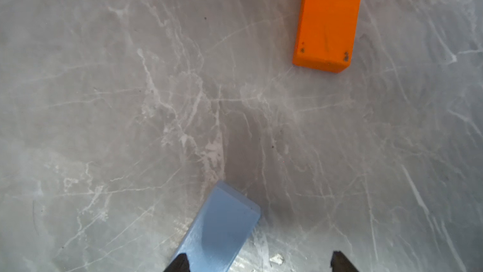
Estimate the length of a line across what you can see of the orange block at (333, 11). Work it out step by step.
True size ≈ 2.9 cm
Opposite edges: (301, 7), (357, 15)
Apparent size = √((357 - 301)² + (15 - 7)²) = 57 px
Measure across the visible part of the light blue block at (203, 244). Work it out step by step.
True size ≈ 2.8 cm
Opposite edges: (186, 234), (232, 262)
Apparent size = √((232 - 186)² + (262 - 234)²) = 54 px
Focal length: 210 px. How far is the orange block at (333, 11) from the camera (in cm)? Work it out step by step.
Distance from the camera = focal length · true size / apparent size = 210 · 2.9 / 57 = 10.7 cm
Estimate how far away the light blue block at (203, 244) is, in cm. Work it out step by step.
Distance from the camera = focal length · true size / apparent size = 210 · 2.8 / 54 = 10.9 cm
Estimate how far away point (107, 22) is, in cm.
12.0
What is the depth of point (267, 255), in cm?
12.7
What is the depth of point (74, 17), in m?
0.120
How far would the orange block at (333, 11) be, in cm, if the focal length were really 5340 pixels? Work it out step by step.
Distance from the camera = focal length · true size / apparent size = 5340 · 2.9 / 57 = 271.7 cm
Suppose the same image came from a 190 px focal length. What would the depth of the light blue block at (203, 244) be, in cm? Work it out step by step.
Distance from the camera = focal length · true size / apparent size = 190 · 2.8 / 54 = 9.9 cm
